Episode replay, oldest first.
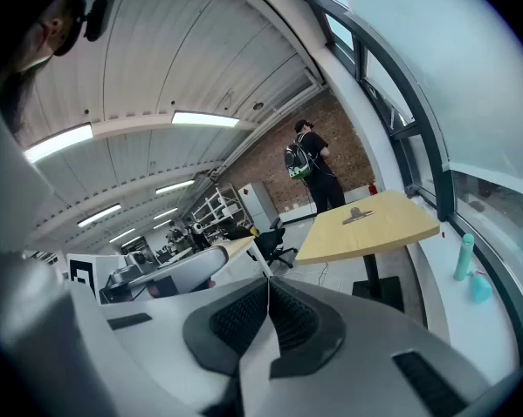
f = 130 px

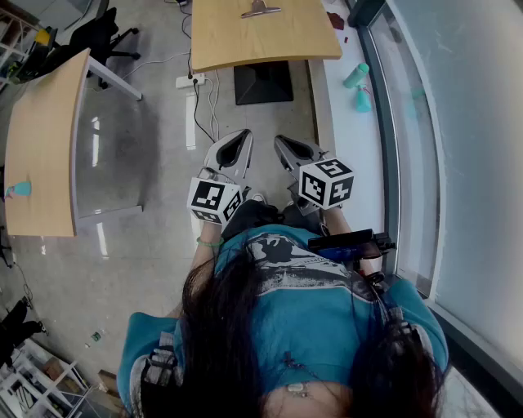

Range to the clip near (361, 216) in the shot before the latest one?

0.60 metres

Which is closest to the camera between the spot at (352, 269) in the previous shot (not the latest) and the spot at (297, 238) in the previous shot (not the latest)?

the spot at (352, 269) in the previous shot (not the latest)

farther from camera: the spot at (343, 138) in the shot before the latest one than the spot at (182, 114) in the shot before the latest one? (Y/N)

Y

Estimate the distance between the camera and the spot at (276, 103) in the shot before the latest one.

2.66 metres

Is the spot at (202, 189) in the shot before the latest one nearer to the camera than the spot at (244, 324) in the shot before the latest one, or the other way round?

the spot at (244, 324) in the shot before the latest one

